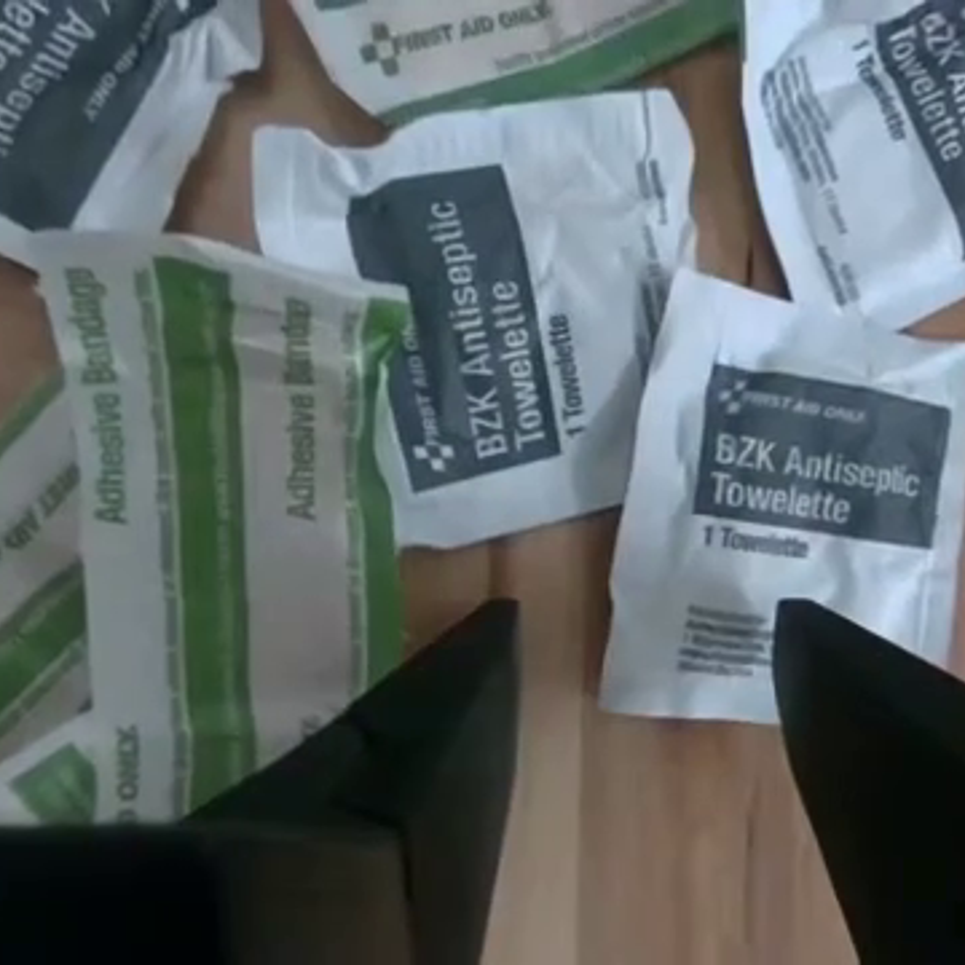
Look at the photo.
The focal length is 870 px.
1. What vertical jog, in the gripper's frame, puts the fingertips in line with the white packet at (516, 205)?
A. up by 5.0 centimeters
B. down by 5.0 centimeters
A
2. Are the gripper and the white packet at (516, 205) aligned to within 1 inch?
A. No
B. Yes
A
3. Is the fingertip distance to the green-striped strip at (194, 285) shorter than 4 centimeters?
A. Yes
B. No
B
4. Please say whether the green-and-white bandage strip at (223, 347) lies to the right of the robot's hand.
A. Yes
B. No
B
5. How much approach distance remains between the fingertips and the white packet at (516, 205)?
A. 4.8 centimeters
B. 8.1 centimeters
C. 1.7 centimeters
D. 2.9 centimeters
C
